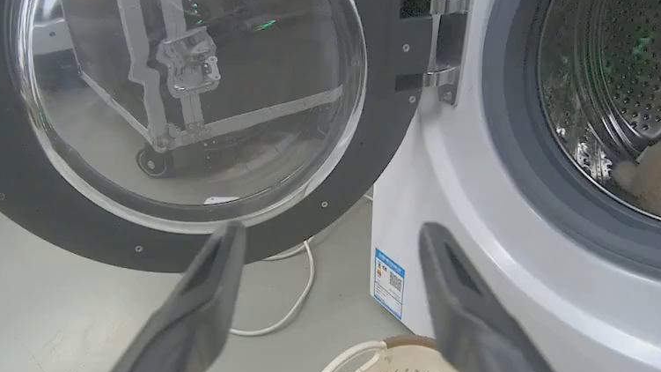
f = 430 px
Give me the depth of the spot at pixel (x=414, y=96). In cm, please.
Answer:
47.7
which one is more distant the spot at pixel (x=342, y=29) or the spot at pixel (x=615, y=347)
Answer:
spot at pixel (x=615, y=347)
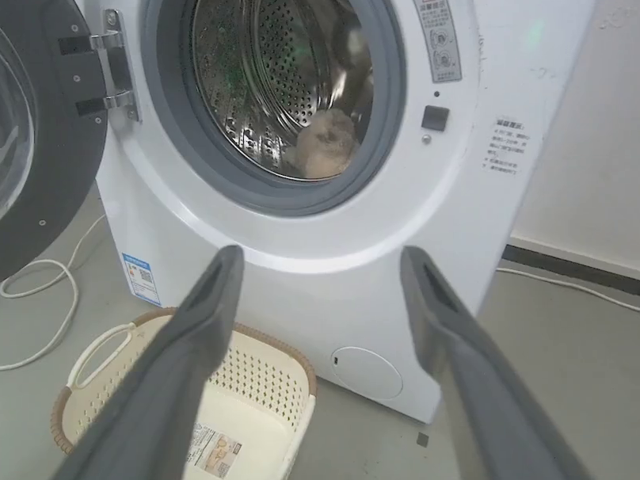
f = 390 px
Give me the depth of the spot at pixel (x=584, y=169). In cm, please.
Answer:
81.0
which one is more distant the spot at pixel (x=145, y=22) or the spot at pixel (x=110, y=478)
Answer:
spot at pixel (x=145, y=22)
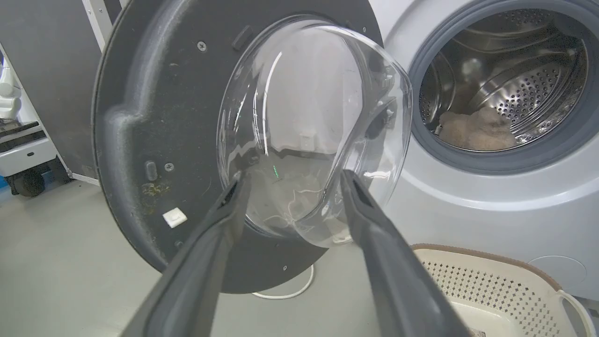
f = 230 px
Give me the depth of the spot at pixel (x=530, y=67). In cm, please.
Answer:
61.2
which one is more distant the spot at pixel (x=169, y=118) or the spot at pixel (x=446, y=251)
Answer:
spot at pixel (x=446, y=251)
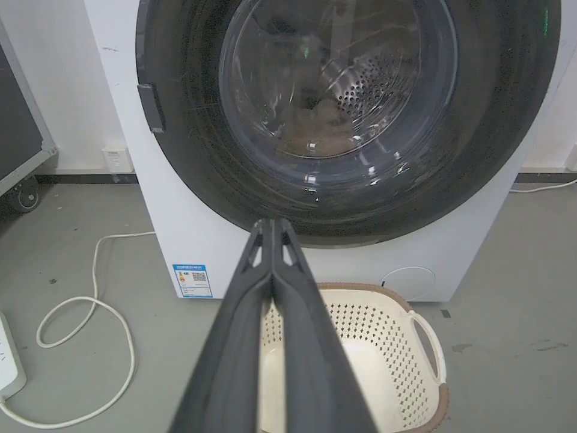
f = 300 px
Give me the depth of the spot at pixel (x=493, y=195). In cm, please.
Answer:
48.6
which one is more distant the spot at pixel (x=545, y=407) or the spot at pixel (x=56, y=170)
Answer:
spot at pixel (x=56, y=170)
